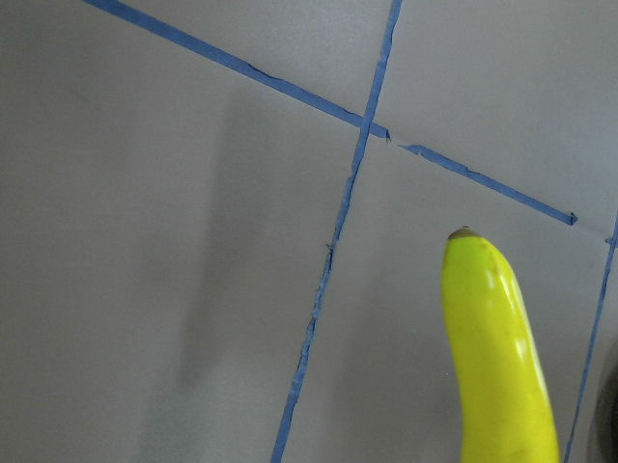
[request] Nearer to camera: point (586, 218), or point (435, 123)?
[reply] Point (435, 123) is the nearer one.
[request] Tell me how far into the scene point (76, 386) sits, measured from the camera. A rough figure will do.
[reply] Close to 296 millimetres.
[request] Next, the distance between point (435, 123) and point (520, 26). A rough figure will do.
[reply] Approximately 161 millimetres.
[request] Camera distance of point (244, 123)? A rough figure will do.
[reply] Estimated at 338 millimetres.
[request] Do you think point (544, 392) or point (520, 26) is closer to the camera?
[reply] Point (544, 392) is closest.
